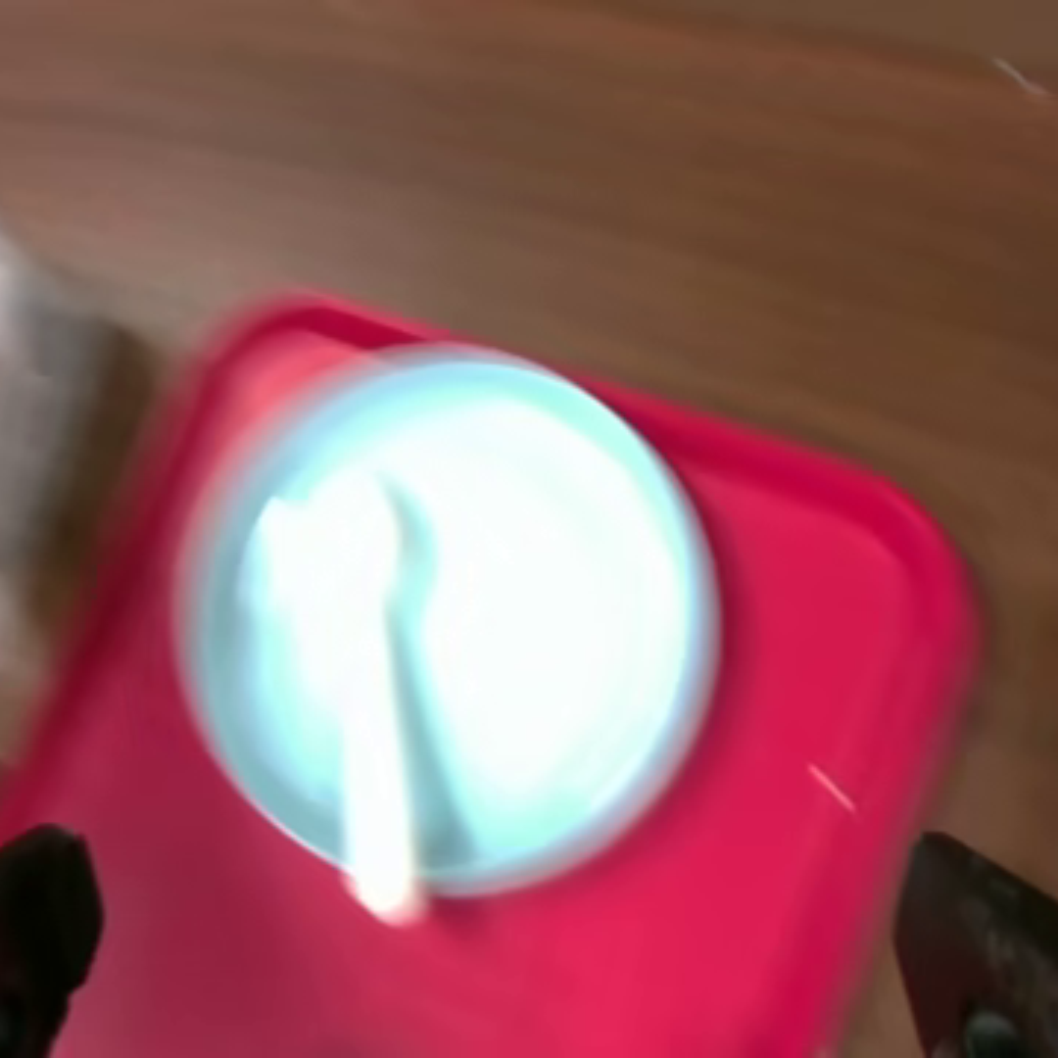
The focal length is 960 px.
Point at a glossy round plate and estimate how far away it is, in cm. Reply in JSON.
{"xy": [551, 627], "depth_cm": 33.9}
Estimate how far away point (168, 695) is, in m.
0.372
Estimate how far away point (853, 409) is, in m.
0.336
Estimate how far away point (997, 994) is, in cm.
7.6
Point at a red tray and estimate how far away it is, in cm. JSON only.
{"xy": [689, 950], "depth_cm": 31.2}
